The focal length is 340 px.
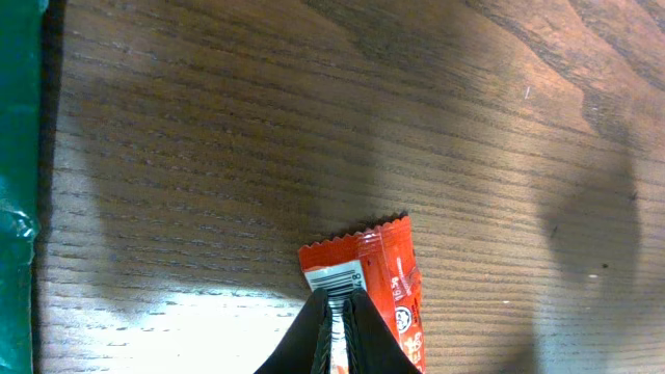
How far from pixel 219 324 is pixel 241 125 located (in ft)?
0.182

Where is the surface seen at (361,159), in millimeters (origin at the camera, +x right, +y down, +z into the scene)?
(7, -7, 89)

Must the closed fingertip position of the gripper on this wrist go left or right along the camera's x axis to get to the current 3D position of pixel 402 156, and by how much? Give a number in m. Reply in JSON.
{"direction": "right", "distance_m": 0.019}

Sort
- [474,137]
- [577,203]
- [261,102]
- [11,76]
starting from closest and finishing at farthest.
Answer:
1. [11,76]
2. [261,102]
3. [474,137]
4. [577,203]

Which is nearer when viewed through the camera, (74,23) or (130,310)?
(74,23)

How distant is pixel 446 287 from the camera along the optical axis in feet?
0.379

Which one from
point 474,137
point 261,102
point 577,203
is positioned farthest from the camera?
point 577,203

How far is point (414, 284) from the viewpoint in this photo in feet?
0.350

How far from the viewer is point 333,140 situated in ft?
0.278

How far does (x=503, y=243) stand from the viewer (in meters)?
0.117

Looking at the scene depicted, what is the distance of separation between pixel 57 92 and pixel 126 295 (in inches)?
1.90

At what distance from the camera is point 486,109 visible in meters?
0.096

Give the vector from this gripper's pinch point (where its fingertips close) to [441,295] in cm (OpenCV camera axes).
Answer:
(3.8, 0.4, 2.1)

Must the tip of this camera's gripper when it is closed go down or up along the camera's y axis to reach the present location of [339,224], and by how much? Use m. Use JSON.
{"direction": "up", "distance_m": 0.023}

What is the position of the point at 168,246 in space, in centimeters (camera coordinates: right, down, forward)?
(-4.0, 1.4, 8.1)

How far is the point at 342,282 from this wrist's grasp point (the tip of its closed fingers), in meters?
0.007

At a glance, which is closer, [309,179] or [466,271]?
[309,179]

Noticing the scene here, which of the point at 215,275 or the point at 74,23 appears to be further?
the point at 215,275

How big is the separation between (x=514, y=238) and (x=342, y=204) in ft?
0.221

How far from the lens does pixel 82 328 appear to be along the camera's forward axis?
8.2 centimetres

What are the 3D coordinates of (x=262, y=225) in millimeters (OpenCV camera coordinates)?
(-19, 10, 87)

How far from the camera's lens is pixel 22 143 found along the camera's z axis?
0.060 meters

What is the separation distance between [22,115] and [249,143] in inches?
1.59

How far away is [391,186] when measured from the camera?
0.311 feet

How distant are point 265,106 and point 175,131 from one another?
0.020 metres

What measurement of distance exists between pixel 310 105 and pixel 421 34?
33 mm

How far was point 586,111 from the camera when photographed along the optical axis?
0.353 feet
